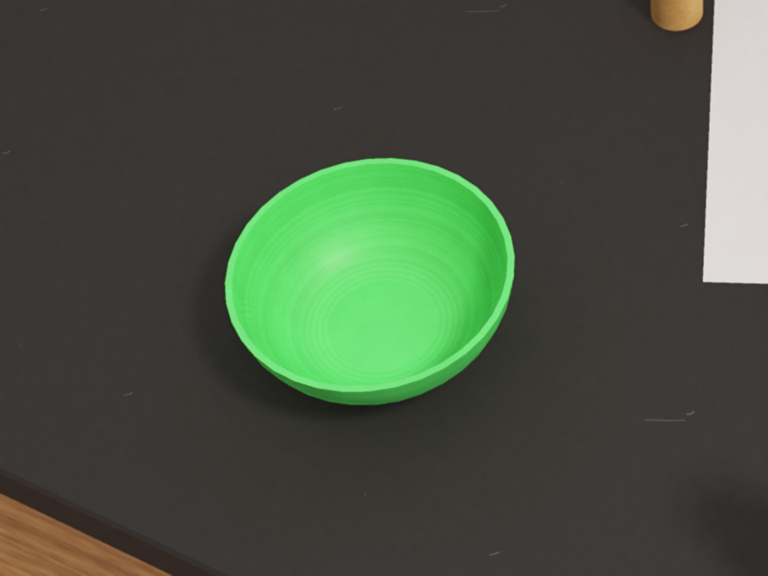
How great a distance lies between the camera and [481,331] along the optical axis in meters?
0.786

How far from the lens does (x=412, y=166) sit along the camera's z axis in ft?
2.785

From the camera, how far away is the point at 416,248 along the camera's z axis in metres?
0.865

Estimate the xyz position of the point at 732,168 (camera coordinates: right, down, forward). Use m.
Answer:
(0.171, -0.059, 0.881)

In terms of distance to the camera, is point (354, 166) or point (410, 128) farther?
point (410, 128)

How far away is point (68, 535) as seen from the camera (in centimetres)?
192.2

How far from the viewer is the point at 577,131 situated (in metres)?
0.909

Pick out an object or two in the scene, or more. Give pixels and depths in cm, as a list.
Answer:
- bowl [370,280]: 86.6 cm

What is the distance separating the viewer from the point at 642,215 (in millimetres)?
872

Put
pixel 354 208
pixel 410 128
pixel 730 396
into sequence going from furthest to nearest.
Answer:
pixel 410 128, pixel 354 208, pixel 730 396

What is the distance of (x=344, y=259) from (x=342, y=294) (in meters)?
0.018

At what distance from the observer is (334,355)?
842 millimetres

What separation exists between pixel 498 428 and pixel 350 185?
14.1cm

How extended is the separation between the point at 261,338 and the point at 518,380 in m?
0.120

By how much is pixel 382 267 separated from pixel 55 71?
24.2 cm

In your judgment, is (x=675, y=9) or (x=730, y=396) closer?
(x=730, y=396)

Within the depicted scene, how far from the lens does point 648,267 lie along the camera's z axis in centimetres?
85.2

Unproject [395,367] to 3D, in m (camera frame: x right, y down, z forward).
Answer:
(0.005, 0.037, 0.833)
